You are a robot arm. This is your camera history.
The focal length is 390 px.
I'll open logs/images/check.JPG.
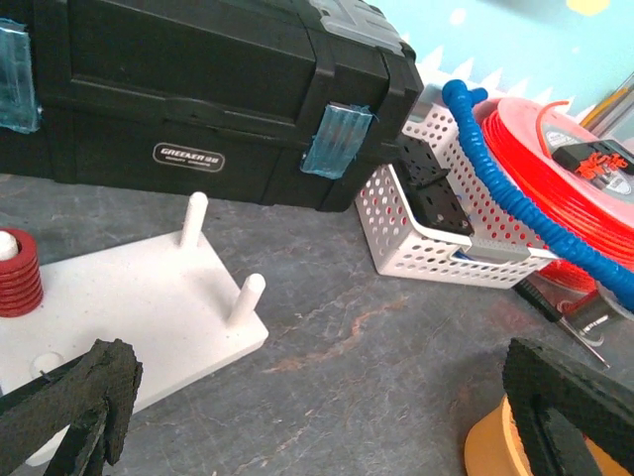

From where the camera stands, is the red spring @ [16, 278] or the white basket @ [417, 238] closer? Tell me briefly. Looks like the red spring.
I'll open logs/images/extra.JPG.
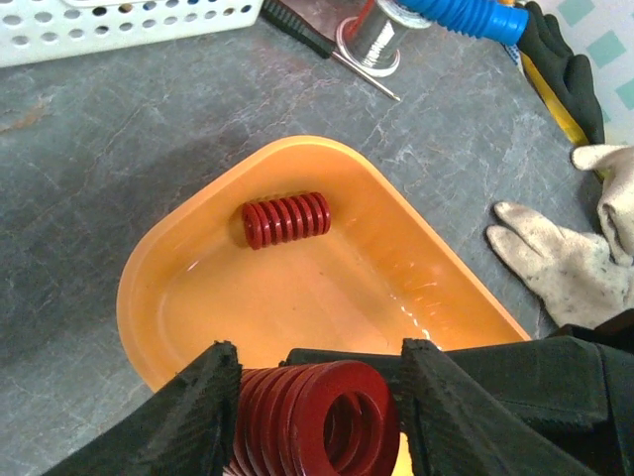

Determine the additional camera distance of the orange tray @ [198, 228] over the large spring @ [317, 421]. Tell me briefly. Looks like 14.3 cm.
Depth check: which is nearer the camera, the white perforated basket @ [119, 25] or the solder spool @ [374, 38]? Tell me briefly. The closer one is the white perforated basket.
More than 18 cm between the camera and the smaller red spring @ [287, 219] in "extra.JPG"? Yes
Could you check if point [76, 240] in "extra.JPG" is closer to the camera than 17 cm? No
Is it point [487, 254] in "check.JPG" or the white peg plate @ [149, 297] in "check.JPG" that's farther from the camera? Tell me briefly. Point [487, 254] in "check.JPG".
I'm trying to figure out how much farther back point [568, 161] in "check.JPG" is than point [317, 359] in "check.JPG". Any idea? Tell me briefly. Estimated 16.6 cm.
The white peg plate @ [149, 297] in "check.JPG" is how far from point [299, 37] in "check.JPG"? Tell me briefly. Roughly 22.8 cm in a straight line.
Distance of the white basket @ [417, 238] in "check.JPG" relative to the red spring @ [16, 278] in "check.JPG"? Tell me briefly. Looks like 30.3 cm.
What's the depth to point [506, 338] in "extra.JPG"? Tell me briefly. Its depth is about 24.2 cm.
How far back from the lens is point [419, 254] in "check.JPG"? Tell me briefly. Roughly 38.7 cm.
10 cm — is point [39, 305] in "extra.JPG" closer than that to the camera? No
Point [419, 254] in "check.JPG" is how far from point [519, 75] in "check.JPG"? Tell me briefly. Just about 41.5 cm.
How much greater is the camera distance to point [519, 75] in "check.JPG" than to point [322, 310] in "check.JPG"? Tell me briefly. The gap is 25.6 cm.
